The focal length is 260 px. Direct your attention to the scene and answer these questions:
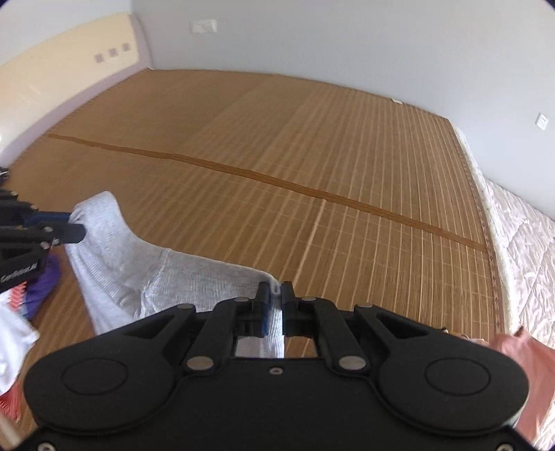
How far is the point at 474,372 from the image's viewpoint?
0.139 feet

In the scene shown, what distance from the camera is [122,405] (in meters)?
0.037

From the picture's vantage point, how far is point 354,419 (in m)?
0.039

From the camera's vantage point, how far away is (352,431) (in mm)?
36

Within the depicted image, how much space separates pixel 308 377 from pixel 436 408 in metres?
0.031

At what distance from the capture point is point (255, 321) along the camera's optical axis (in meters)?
0.099

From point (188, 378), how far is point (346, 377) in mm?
37

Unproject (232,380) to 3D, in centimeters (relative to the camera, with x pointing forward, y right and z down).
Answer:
(5.1, -1.0, 3.4)

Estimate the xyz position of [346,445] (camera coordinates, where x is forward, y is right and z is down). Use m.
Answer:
(0.033, 0.013, 0.039)

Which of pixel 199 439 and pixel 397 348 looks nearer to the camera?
pixel 199 439

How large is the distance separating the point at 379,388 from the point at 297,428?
2.1 cm

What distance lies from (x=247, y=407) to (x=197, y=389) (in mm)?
12

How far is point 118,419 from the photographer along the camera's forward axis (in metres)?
0.033

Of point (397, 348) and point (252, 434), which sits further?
point (397, 348)

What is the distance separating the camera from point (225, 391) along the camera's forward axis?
4.8 cm

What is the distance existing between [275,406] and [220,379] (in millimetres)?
15

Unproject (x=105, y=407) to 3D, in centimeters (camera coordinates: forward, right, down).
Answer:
(3.5, -3.5, 3.7)

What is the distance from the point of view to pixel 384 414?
0.039 metres

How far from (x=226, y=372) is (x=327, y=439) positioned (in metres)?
0.029

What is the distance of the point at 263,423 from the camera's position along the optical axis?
0.128 feet
